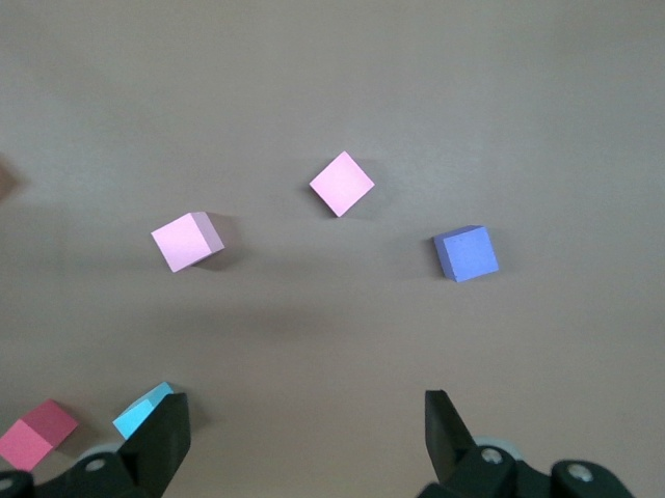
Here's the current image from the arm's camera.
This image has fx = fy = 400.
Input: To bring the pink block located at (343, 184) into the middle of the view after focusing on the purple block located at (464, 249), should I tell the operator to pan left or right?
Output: left
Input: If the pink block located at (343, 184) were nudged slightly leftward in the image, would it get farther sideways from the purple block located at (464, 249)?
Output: yes
